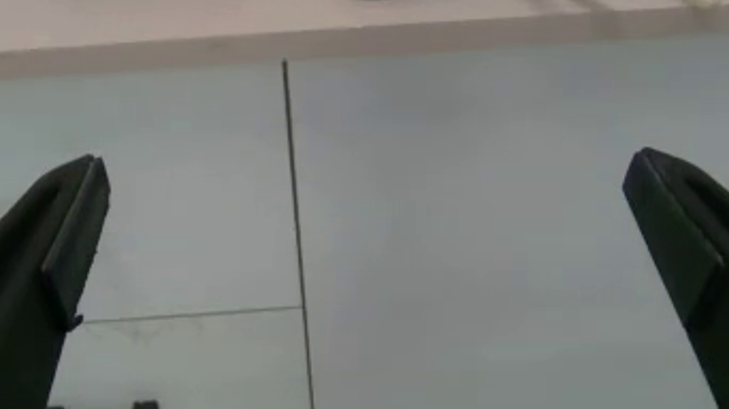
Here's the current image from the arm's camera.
Input: Depth reading at the surface at column 220, row 105? Report lengths in metres. Leave out the unit.
Output: 0.412
Input: Depth reading at the surface at column 376, row 113? Report lengths in metres. Leave out the unit.
Output: 0.427
Input: Depth reading at the surface at column 393, row 197? Report lengths in metres. Leave out the unit.
Output: 0.469
Input: Depth reading at the surface at column 425, row 35? Report lengths in metres. Leave out the unit.
Output: 0.384
